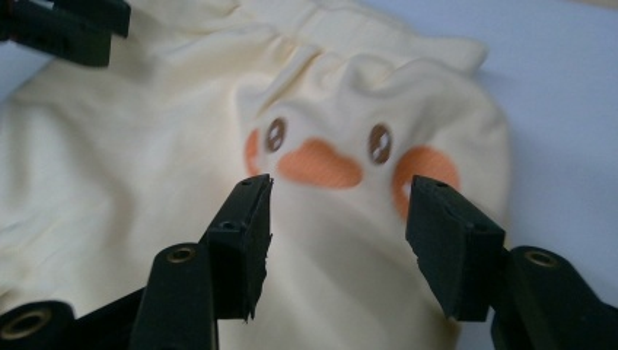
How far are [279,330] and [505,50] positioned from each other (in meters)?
0.189

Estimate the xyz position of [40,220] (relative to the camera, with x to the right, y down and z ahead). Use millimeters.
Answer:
(-160, 28, 188)

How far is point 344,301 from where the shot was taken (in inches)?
4.41

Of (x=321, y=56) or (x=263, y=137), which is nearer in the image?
(x=263, y=137)

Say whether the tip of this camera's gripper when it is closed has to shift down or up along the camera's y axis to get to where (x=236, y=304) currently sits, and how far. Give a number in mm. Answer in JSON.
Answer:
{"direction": "down", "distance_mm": 22}

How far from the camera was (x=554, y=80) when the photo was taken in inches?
6.44

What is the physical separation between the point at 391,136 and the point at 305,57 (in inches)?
3.44

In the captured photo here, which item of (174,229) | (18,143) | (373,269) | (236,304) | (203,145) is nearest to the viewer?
(236,304)

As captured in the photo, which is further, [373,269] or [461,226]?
[373,269]

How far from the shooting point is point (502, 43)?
182 mm

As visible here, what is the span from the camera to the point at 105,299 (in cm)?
15.2

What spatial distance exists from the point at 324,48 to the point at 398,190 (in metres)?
0.114

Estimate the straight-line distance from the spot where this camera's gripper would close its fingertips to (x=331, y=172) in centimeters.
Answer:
3.7

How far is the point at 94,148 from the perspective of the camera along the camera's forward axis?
209 mm

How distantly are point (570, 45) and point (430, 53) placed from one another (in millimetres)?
73

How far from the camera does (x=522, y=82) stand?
0.548ft

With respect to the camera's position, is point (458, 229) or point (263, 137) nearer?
point (458, 229)

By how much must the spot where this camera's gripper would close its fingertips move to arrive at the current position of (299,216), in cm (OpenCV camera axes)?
(-1.3, 1.3, 3.4)

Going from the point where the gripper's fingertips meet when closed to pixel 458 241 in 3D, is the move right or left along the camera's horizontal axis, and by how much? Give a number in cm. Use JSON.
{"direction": "right", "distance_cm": 2.5}

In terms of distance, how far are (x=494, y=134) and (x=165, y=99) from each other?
0.200m

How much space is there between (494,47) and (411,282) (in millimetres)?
151

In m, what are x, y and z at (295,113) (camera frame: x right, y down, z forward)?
(-0.007, -0.033, 0.171)

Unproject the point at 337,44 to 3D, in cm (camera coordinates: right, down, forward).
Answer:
(1.8, -8.1, 19.7)

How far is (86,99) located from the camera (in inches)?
9.36

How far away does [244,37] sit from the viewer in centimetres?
22.3

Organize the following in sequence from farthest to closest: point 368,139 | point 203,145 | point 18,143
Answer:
point 18,143 → point 203,145 → point 368,139

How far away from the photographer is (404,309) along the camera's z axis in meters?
0.103
